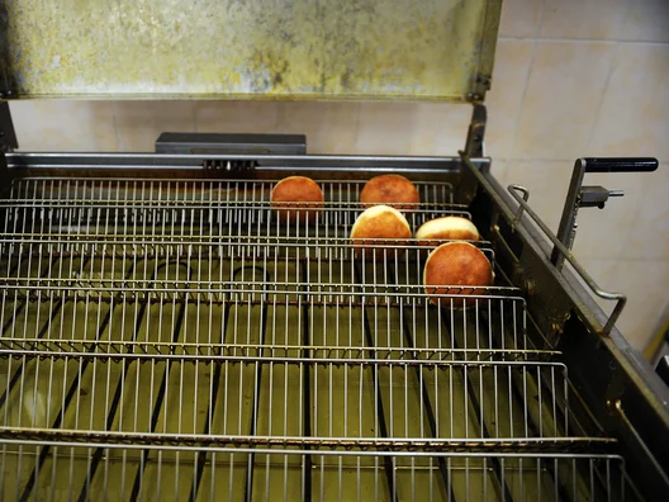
- camera depth of the browned fried pastry at (456, 270): 37 in
- pixel (31, 407)-to-pixel (284, 56) depth gap: 11 in
- the black handle vs pixel (186, 313) nearer camera: the black handle
- pixel (504, 391) depth from viewpoint: 35 in
